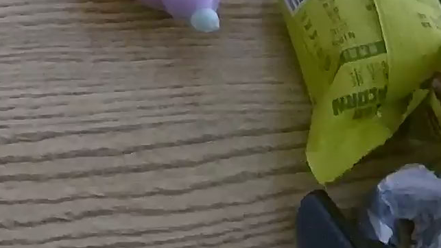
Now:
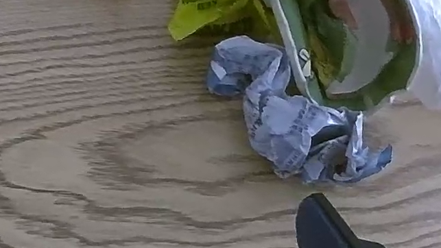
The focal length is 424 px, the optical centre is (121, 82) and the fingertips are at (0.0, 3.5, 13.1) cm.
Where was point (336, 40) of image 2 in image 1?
out of view
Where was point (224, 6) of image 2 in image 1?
[390, 111]
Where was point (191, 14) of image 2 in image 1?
[341, 130]
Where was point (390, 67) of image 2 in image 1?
out of view
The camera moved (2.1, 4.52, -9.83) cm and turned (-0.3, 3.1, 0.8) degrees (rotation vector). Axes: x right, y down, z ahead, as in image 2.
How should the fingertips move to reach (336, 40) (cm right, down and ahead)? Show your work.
Same point in image 1: out of view, so can't triangulate
Depth by eye ≈ 18.6 cm
Right of the camera ≈ 10.4 cm
Down from the camera ≈ -2.1 cm
Offset = (right, down, depth) - fingertips = (10.4, -2.1, 18.6) - (0.0, 3.5, 13.1) = (10.4, -5.6, 5.5) cm
Between the fingers? no
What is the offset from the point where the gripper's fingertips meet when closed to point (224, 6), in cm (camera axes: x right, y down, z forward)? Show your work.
Same point in image 1: (390, 111)
Lens distortion: too large to triangulate
Depth by eye ≈ 20.9 cm
Right of the camera ≈ 5.2 cm
Down from the camera ≈ -3.9 cm
Offset = (right, down, depth) - fingertips = (5.2, -3.9, 20.9) - (0.0, 3.5, 13.1) = (5.2, -7.4, 7.8) cm
Between the fingers? no
